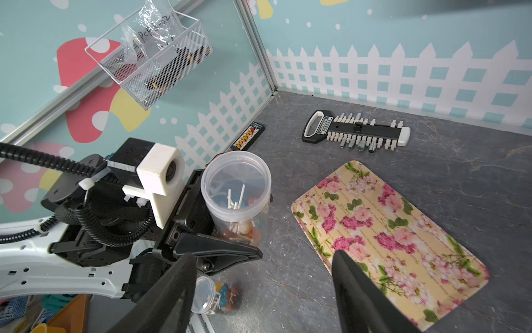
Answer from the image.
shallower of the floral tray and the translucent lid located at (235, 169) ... The translucent lid
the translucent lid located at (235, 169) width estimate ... 6 centimeters
